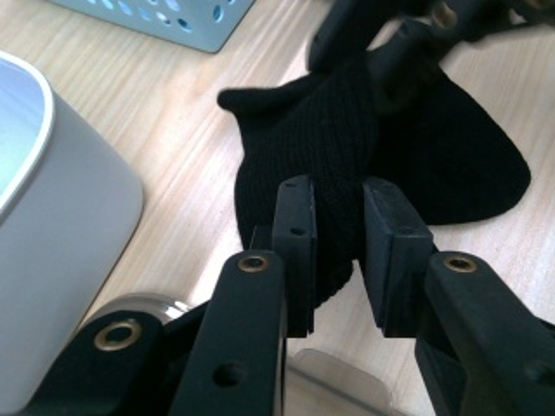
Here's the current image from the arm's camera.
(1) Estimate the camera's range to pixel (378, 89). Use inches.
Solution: About 4.4 inches
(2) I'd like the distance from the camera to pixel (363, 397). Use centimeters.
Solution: About 15.2 centimeters
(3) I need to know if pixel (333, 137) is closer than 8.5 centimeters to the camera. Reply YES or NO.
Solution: NO
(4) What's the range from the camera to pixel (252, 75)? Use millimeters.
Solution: About 226 millimeters
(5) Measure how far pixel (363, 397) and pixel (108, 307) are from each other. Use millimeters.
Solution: About 123 millimeters
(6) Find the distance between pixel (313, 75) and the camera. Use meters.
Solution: About 0.135 meters
